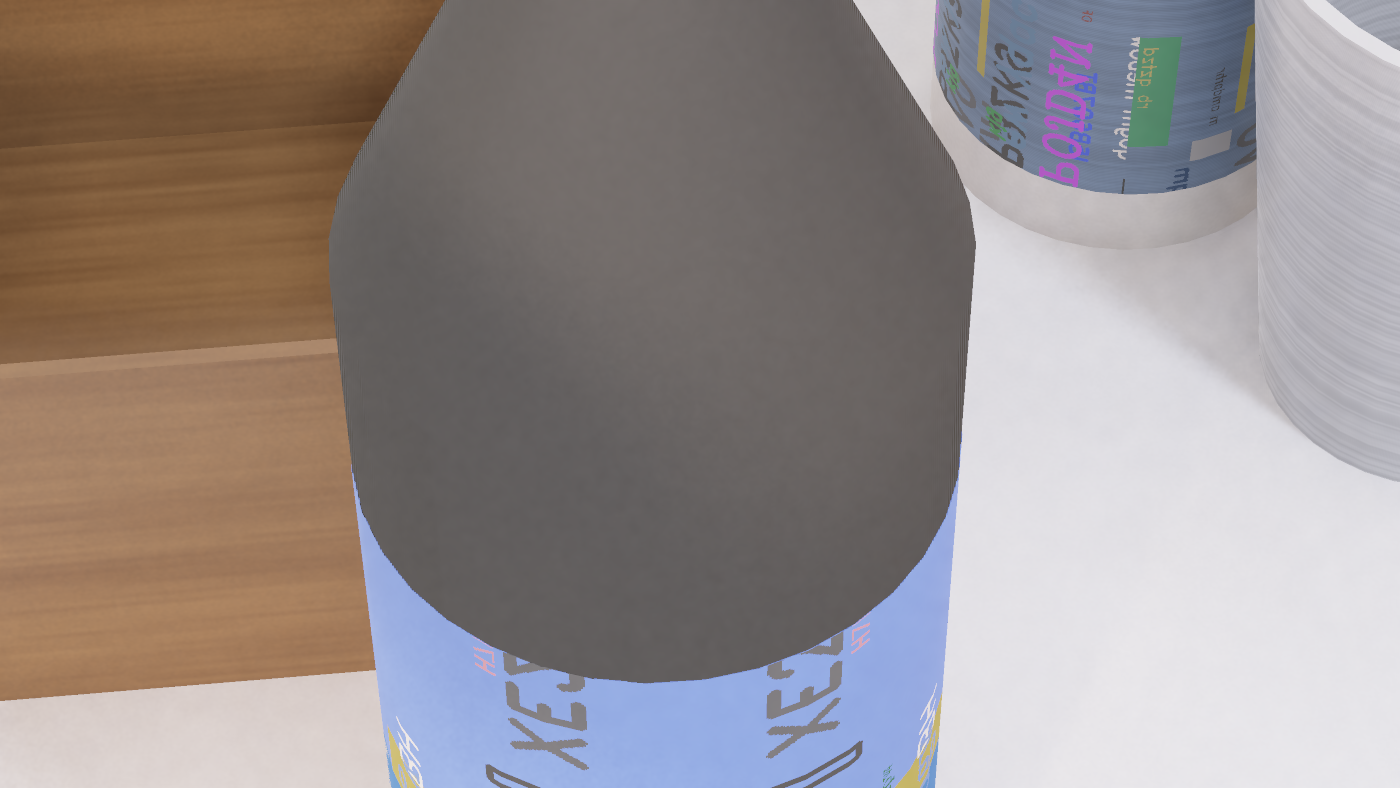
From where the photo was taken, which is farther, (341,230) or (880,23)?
(880,23)

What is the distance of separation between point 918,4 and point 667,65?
33.7cm

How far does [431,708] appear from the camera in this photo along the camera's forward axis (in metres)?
0.486

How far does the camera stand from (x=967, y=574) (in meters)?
0.654

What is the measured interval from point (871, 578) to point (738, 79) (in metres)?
0.076

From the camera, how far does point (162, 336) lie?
0.684m

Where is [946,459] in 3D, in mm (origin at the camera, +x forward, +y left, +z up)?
(463, -29, -8)

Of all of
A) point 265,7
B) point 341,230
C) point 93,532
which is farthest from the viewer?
point 265,7

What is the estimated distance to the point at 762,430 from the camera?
1.409ft

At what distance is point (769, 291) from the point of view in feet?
1.386

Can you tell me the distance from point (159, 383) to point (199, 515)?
3.3 centimetres

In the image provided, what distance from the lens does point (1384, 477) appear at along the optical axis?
667 mm

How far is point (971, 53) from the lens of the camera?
0.683m

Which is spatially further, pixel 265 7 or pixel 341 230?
pixel 265 7

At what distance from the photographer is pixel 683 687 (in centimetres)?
46.0

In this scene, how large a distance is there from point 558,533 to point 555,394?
0.020 m

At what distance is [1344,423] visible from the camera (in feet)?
2.164

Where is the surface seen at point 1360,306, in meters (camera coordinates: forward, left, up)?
(0.630, -0.107, 0.014)

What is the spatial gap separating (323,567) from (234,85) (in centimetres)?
12.3

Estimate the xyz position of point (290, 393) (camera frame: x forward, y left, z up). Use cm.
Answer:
(58.5, 6.2, 0.0)

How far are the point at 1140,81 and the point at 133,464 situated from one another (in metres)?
0.189

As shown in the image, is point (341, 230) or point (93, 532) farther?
point (93, 532)

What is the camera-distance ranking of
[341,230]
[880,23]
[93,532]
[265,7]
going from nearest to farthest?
[341,230] → [93,532] → [265,7] → [880,23]
